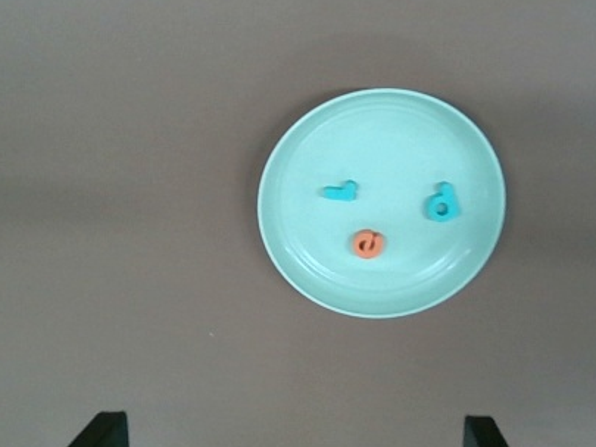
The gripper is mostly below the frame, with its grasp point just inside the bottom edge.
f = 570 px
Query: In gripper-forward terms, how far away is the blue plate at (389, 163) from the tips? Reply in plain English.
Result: Approximately 311 mm.
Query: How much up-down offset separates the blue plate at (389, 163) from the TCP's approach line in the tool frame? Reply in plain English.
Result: You need 71 mm up.
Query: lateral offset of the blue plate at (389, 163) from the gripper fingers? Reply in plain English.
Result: 54 mm to the right or so.
